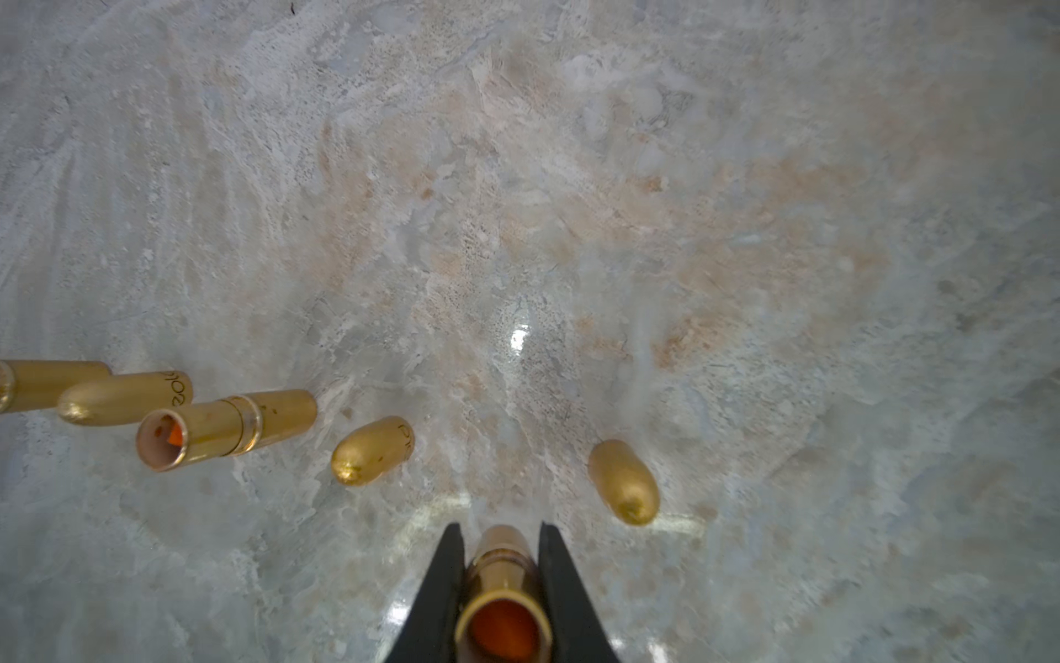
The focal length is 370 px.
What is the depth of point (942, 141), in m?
0.144
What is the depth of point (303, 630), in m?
0.158
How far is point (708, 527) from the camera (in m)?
0.145
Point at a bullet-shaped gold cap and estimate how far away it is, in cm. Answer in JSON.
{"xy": [635, 491], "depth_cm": 11.3}
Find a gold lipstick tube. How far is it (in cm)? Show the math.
Pixel: (182, 436)
Edges: (220, 400), (232, 454)
Size in the image = sqrt((232 - 220)**2 + (454 - 400)**2) = 55 px
Actual size ~ 1.7 cm
Depth = focal length * actual size / size in the image = 370 * 1.7 / 55 = 11.4 cm
